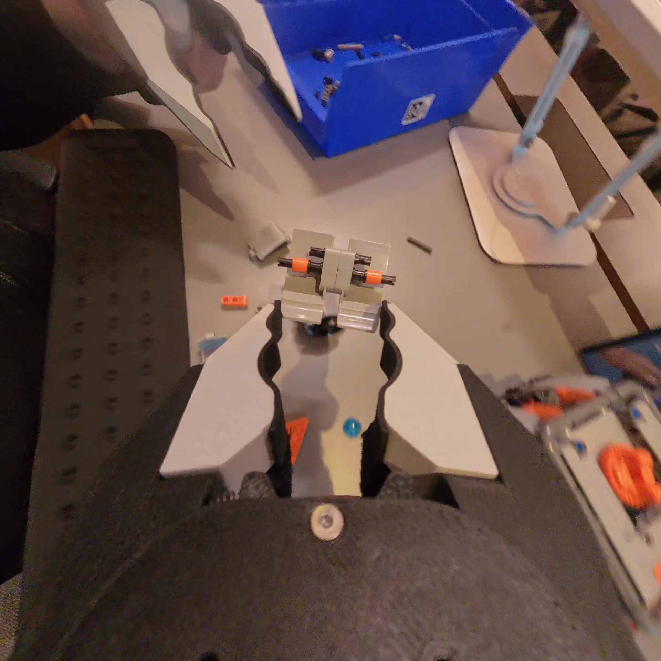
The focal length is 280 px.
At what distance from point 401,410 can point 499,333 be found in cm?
28.1

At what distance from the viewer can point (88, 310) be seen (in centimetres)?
22.2

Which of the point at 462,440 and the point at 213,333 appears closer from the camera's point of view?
the point at 462,440

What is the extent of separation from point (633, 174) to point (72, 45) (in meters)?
0.523

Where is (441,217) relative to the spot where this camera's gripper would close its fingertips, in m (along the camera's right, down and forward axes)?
(0.138, -0.126, 0.193)

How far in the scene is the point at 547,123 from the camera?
1.473 ft

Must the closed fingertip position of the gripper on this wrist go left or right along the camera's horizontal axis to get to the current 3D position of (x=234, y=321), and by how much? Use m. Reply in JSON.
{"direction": "left", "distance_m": 0.090}

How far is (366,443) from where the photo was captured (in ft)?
0.782

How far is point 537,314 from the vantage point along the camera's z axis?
319 mm

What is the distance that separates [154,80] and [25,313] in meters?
0.184

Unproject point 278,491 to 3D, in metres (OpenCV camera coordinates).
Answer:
(-0.041, 0.126, 0.218)

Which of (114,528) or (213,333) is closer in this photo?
(114,528)

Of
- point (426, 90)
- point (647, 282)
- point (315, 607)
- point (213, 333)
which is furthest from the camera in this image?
point (647, 282)

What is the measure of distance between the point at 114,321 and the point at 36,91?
0.238 metres

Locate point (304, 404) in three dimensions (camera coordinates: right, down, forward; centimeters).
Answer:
(-2.3, 6.5, 24.5)

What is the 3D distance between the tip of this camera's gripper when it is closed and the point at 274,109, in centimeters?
35.0

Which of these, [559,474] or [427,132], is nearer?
[559,474]

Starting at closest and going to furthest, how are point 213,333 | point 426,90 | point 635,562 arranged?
point 635,562 < point 213,333 < point 426,90

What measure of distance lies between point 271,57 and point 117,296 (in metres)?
0.212

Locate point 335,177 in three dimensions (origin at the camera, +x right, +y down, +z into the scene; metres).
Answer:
(0.006, -0.187, 0.339)

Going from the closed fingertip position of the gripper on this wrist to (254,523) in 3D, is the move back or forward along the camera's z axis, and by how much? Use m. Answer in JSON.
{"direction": "back", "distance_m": 0.103}

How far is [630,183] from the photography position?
43.2 cm

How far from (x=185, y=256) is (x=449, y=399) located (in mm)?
278

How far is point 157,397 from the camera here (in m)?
0.210

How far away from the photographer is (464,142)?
0.394 metres

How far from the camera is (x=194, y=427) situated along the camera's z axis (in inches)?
2.76

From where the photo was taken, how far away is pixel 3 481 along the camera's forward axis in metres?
0.185
